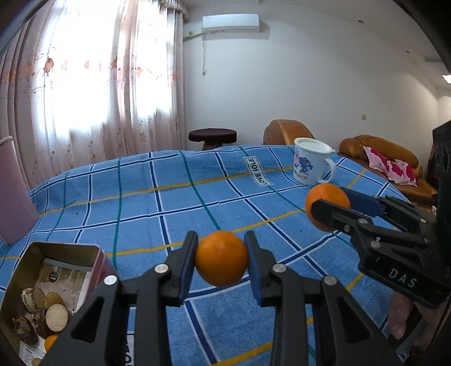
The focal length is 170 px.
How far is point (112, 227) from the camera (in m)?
0.237
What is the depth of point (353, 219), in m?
0.095
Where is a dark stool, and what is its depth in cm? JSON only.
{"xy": [213, 137], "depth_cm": 195.6}
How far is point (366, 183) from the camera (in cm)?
30.2
